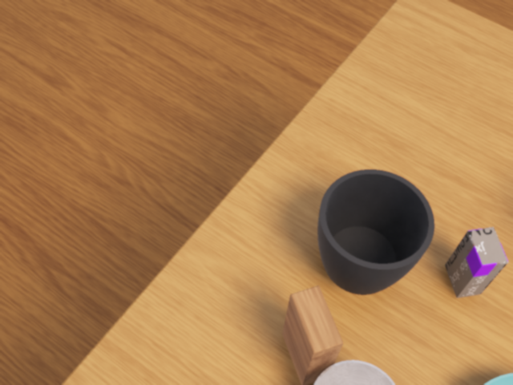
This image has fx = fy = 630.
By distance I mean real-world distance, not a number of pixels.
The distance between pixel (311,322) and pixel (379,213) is 160 mm.
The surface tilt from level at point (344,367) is 83 deg.
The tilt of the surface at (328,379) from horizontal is 79 deg.
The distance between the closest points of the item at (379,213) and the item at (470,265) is 32 mm.
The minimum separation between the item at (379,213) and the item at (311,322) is 36 mm.
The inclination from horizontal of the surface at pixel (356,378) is 75 deg.
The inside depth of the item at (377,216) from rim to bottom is 75 mm.
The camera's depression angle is 58 deg.
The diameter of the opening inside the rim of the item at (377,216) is 85 mm.
